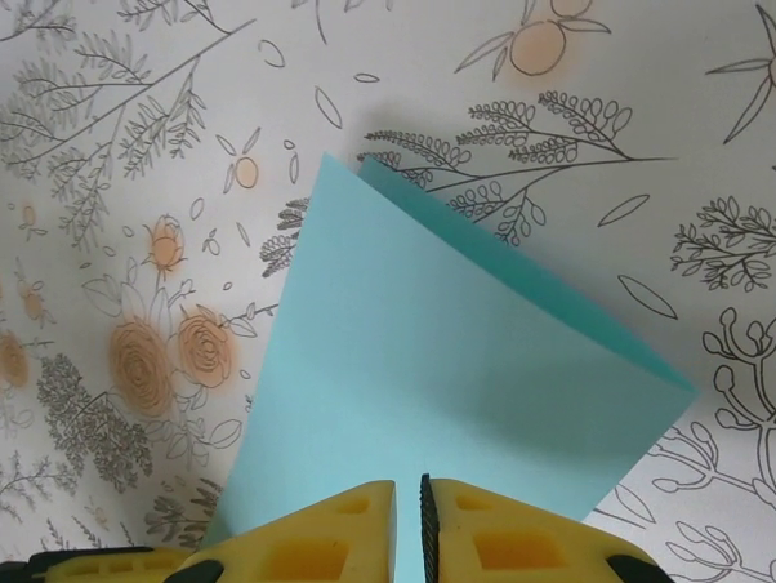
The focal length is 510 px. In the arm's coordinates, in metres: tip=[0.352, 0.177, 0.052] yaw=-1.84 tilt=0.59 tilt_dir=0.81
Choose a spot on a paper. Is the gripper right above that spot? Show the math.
Paper: at (428, 348)
Where the gripper would land: (485, 430)
Error right in the image ≈ -0.015 m
Error up in the image ≈ 0.019 m
Image right, in the arm's axes = (cos(yaw), sin(yaw)) = (cos(-1.84), sin(-1.84)) = (-0.266, -0.964)
Image up, in the arm's axes = (-sin(yaw), cos(yaw)) = (0.964, -0.266)
Move = error right · image right + error up · image up = -0.015 · (-0.266, -0.964) + 0.019 · (0.964, -0.266) = (0.022, 0.009) m
Goal = tip + move = (0.352, 0.177) + (0.022, 0.009) = (0.374, 0.186) m
Distance to move = √(0.022² + 0.009²) = 0.024 m
Lined up (within 0.02 m)? 0.024 ≥ 0.02, so no
